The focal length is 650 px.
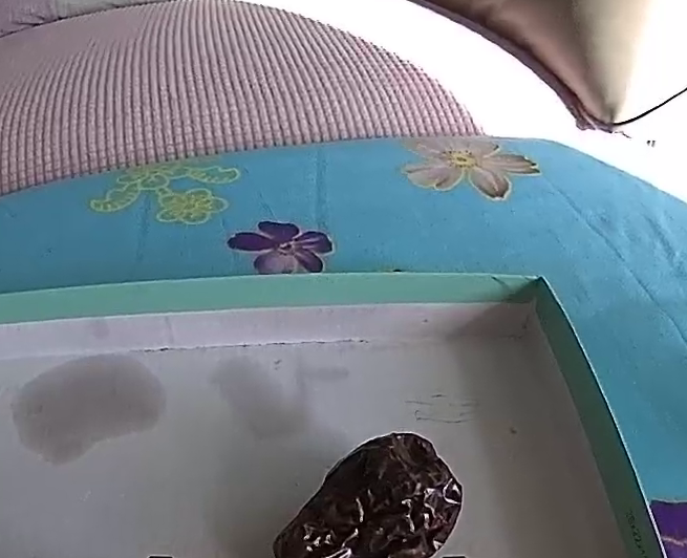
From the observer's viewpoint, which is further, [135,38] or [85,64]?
[135,38]

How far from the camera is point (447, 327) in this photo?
25.1 cm

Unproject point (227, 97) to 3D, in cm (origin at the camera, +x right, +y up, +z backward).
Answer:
(-8.1, 13.3, -44.5)

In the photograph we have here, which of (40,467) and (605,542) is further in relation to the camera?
(40,467)

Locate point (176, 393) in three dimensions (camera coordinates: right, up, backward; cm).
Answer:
(-6.1, -4.1, -22.7)

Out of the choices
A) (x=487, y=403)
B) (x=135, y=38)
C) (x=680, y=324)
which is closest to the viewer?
(x=487, y=403)

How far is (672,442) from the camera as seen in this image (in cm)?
21.4

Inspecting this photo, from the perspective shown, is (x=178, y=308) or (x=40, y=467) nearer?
(x=40, y=467)

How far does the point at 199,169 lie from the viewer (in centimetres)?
36.2

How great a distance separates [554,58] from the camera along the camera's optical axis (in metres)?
0.521

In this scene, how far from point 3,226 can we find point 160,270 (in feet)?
0.365

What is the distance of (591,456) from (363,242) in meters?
0.152

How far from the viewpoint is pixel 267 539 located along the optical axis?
7.17 inches

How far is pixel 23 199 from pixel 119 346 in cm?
15.9

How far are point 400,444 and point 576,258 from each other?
0.173m

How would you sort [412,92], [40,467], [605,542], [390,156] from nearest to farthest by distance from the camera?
[605,542]
[40,467]
[390,156]
[412,92]

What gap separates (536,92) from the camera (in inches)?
19.70

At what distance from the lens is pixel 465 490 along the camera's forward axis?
0.653 feet

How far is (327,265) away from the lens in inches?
11.53

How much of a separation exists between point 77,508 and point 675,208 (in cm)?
35.5

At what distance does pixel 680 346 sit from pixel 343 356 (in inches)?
5.88

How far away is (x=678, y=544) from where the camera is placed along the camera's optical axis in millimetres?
180

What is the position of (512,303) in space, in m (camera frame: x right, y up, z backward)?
(0.066, -0.008, -0.247)
